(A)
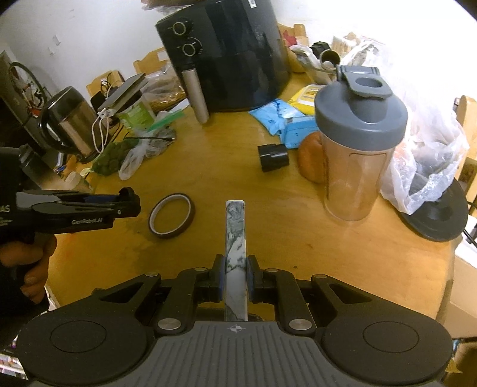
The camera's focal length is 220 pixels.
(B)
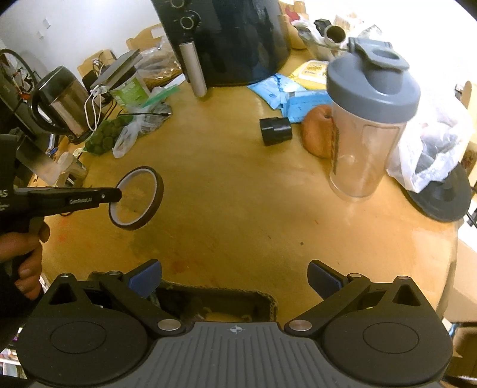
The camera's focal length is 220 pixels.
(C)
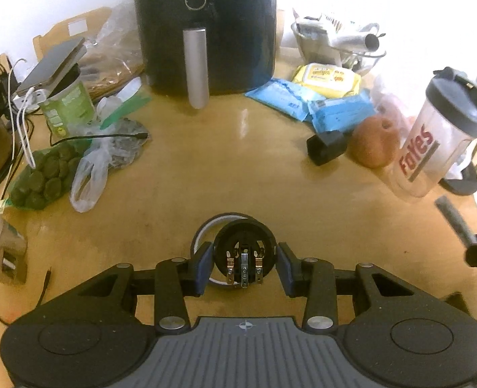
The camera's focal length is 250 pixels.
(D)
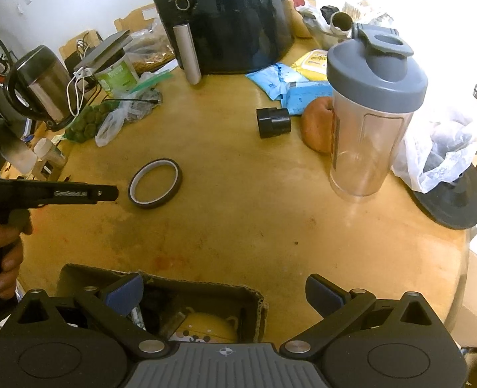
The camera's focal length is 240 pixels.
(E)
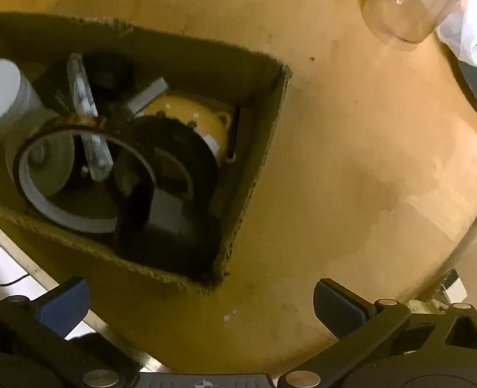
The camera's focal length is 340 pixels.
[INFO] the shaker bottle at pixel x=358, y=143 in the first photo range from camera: 15.5 cm
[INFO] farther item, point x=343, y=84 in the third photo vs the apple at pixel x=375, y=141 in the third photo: Point x=343, y=84 in the third photo
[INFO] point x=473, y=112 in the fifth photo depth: 29.7 cm
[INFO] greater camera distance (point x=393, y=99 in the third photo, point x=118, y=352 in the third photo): Point x=393, y=99 in the third photo
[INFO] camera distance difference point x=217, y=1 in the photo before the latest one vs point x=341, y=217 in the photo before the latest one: 7.3 cm
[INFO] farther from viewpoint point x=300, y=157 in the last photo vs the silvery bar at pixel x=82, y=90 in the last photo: Point x=300, y=157 in the last photo
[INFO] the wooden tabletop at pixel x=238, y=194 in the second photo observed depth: 32.7 cm
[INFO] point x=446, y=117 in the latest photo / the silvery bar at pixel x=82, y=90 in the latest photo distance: 32.1 cm
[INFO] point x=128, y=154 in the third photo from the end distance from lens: 34.7 cm
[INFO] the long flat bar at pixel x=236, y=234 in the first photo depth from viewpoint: 13.1 cm
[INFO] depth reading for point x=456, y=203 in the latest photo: 27.2 cm
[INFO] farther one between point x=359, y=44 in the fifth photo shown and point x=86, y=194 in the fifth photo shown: Point x=359, y=44 in the fifth photo shown
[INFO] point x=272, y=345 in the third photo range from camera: 5.1 cm
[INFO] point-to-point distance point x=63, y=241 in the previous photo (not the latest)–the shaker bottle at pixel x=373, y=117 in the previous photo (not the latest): 47.3 cm
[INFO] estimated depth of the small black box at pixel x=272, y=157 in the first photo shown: 34.5 cm
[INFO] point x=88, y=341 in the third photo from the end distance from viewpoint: 4.6 cm
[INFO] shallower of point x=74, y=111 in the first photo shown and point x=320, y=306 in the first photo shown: Point x=320, y=306 in the first photo shown
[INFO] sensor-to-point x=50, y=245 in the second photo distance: 40.3 cm
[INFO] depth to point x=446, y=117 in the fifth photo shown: 29.0 cm
